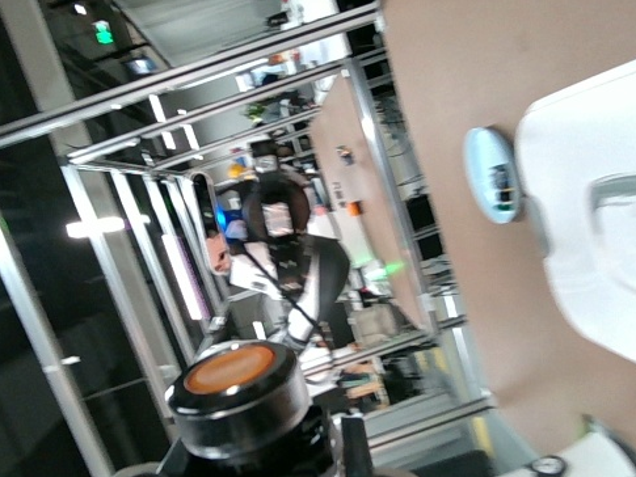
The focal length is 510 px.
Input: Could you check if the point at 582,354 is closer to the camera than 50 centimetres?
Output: No.
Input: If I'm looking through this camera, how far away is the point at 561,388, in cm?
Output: 97.2
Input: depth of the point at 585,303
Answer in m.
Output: 0.471
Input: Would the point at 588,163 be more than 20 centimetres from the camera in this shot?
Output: Yes.
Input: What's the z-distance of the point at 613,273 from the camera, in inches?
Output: 16.3
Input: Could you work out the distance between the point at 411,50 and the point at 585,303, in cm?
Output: 88.9
